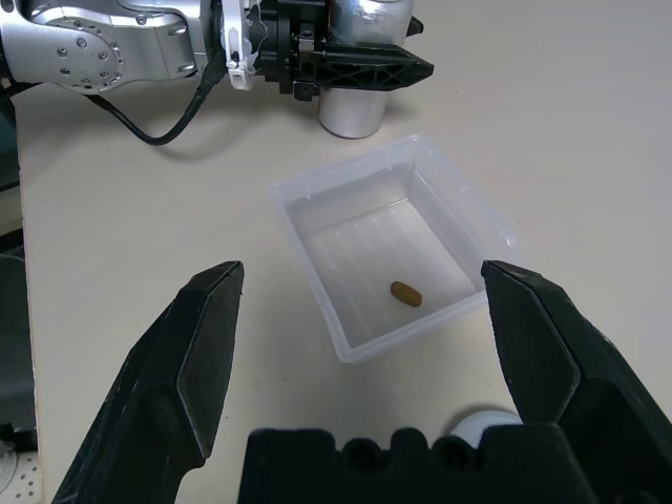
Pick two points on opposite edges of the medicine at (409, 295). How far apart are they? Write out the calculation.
Actual span ≈ 1.9 cm
Endpoints: (391, 286), (422, 302)
Apparent span = √((422 - 391)² + (302 - 286)²) = 35 px
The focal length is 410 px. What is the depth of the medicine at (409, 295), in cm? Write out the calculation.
Depth = focal length × actual span / apparent span = 410 × 1.9 / 35 = 22.3 cm
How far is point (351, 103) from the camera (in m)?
0.30
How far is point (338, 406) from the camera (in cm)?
19.6
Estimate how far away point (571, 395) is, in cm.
7.7
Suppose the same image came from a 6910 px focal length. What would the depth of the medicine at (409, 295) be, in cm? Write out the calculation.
Depth = focal length × actual span / apparent span = 6910 × 1.9 / 35 = 375.1 cm
